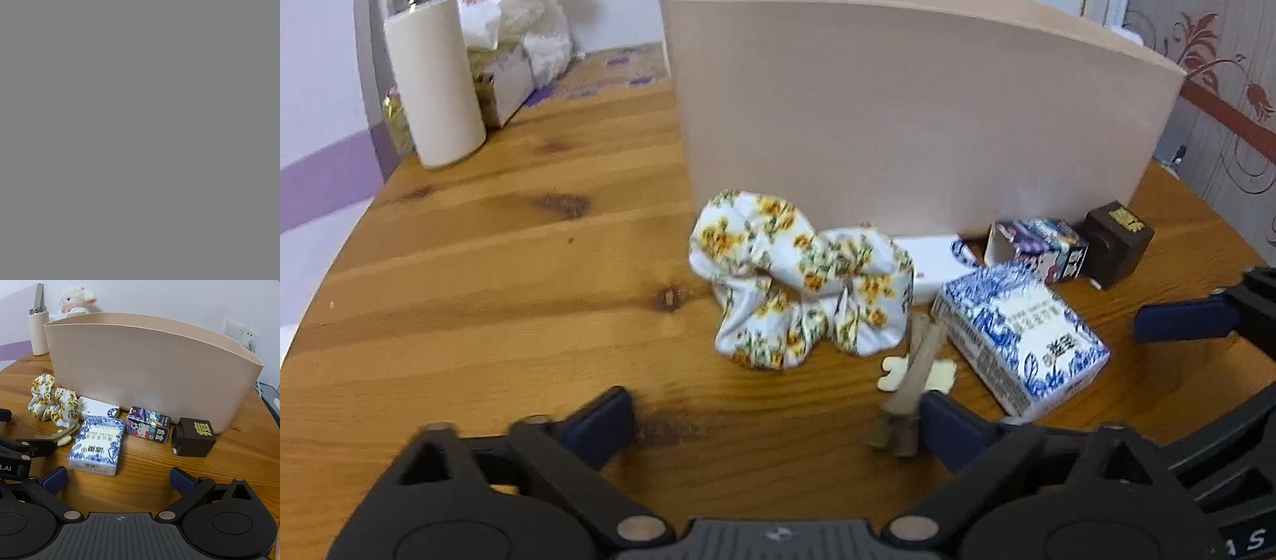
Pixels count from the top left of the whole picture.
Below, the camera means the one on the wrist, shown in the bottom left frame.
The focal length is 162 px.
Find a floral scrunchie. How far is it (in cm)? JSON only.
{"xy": [52, 402], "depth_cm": 18.8}
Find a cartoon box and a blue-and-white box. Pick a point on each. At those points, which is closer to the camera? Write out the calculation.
Cartoon box: pixel (147, 423), depth ~ 17.8 cm
Blue-and-white box: pixel (98, 443), depth ~ 15.6 cm
Compare the depths: 15.6 < 17.8
Closer to the camera: blue-and-white box
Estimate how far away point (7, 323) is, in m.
0.515
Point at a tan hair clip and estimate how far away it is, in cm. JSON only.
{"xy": [61, 434], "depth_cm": 17.7}
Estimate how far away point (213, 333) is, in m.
0.239
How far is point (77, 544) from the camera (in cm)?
4.1
